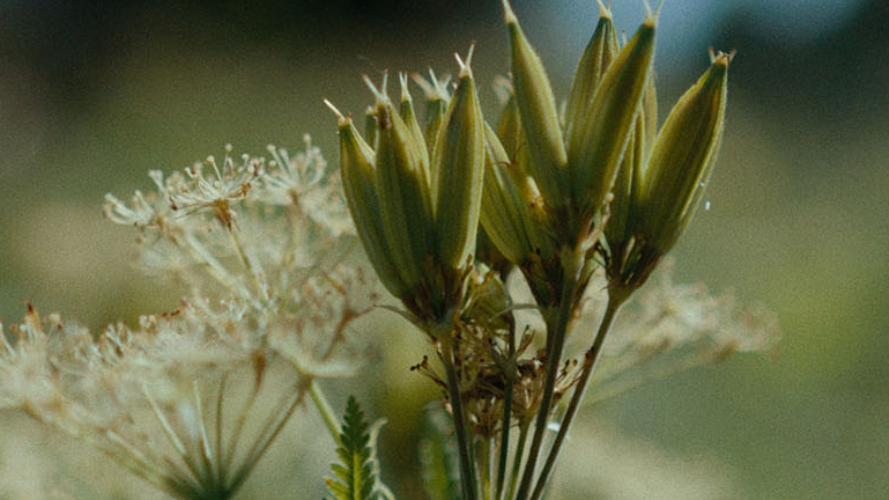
sensor-to-pointed green seed pod at pixel (459, 174) distance - 6 inches
the green seed pod cluster at pixel (533, 176) z-depth - 6 inches
the unripe seed pod at pixel (536, 111) observed depth - 6 inches
the white flower cluster at pixel (207, 344) z-depth - 6 inches
